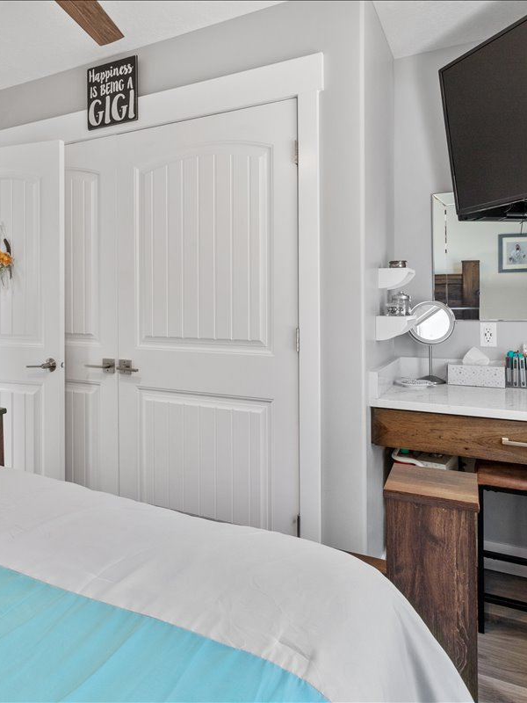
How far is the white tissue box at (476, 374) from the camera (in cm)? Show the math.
Opposite edges: (446, 374), (505, 376)
True size: about 26.7 cm
Size in pixels = sqrt((505 - 446)^2 + (376 - 374)^2) = 59 px
Focal length: about 520 px
Depth = focal length * true size / size in pixels = 520 * 26.7 / 59 = 235.3 cm
